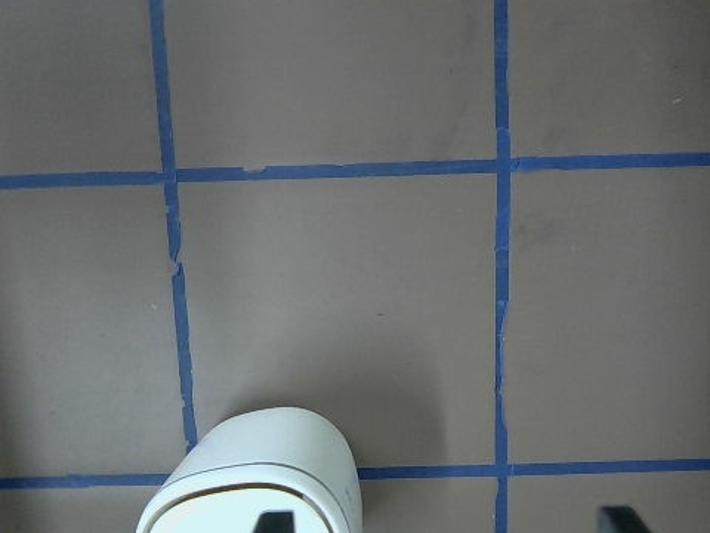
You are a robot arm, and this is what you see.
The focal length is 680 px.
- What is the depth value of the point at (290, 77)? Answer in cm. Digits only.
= 48.0
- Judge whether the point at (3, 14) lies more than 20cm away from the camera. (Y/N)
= Y
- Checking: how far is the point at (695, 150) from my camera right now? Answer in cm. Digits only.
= 47.2
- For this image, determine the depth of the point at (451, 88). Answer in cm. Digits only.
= 47.5
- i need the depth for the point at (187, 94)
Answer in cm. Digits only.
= 48.6
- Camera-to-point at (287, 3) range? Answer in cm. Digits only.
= 47.0
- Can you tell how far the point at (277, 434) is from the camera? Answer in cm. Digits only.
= 45.1
